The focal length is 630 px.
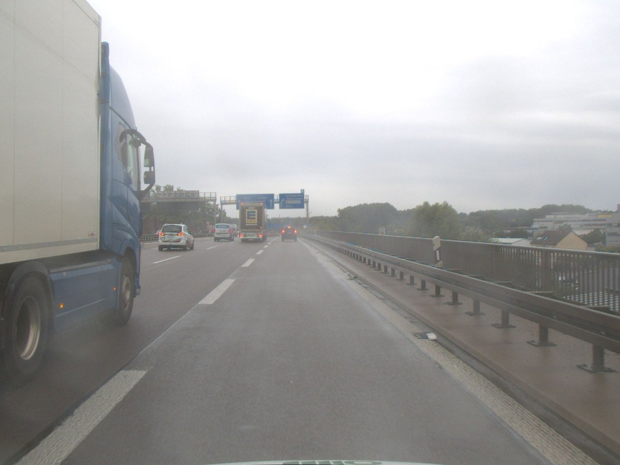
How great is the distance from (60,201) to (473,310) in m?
6.94

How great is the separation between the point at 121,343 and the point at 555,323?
546cm

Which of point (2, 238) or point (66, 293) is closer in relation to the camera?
point (2, 238)

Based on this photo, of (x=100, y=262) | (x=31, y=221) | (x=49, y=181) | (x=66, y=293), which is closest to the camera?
(x=31, y=221)

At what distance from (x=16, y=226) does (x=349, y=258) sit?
23.2 meters

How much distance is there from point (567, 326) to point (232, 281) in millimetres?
12443

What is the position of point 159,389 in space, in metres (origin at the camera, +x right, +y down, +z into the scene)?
(-1.48, 1.47, 6.14)

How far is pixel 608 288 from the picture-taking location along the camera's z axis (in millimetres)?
7973

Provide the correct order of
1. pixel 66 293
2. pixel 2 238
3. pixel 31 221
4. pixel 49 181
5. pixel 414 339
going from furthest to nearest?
pixel 414 339 > pixel 66 293 > pixel 49 181 > pixel 31 221 > pixel 2 238

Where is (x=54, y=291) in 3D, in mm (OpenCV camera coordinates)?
(-2671, 585, 6507)

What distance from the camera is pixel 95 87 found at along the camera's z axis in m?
8.19

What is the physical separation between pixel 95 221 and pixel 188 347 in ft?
6.44

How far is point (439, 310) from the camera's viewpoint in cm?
1105

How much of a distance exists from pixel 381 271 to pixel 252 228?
45.0m

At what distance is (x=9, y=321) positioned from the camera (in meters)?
5.47

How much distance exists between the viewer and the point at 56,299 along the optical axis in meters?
6.56

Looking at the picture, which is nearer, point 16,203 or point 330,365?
point 16,203

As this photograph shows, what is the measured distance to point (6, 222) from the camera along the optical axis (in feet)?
17.1

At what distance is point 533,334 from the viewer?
8.29 m

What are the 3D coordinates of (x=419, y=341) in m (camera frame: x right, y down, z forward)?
(1.52, 1.45, 8.71)

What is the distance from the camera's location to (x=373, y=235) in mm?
29312

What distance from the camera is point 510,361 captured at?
271 inches
